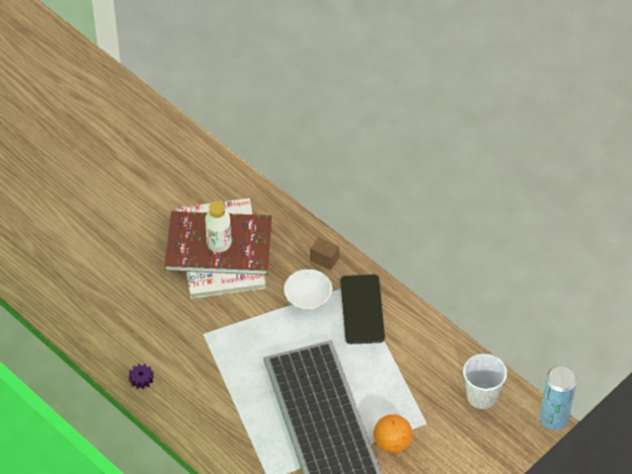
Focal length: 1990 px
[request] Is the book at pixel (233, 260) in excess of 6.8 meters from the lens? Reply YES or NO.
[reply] NO
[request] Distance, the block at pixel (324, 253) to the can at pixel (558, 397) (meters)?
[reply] 0.55 meters
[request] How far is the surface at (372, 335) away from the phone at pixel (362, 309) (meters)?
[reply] 0.06 meters
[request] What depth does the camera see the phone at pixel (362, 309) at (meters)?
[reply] 3.66 meters
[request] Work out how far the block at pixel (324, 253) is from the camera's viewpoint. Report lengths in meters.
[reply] 3.70 meters
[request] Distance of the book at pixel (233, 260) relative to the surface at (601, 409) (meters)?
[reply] 0.98 meters
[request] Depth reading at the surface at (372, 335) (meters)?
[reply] 3.63 meters
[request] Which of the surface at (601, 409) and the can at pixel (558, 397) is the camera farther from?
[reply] the can at pixel (558, 397)
